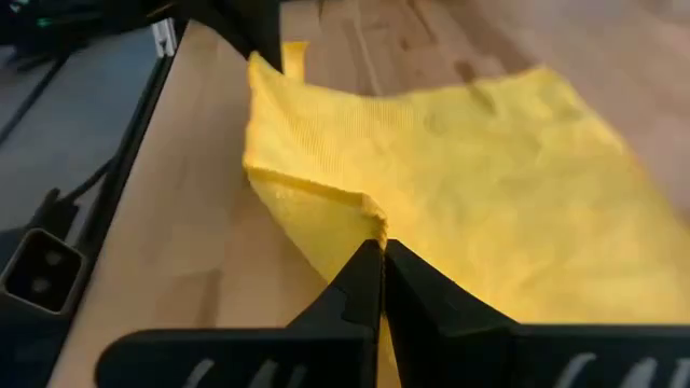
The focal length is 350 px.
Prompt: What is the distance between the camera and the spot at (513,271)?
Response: About 20.4cm

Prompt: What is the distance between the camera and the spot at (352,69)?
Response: About 38.0cm

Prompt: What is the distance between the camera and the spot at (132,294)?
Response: About 23.3cm

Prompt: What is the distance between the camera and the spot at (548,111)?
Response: About 29.0cm

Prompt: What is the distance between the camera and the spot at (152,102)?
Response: About 37.4cm

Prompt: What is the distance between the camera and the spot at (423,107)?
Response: About 30.0cm

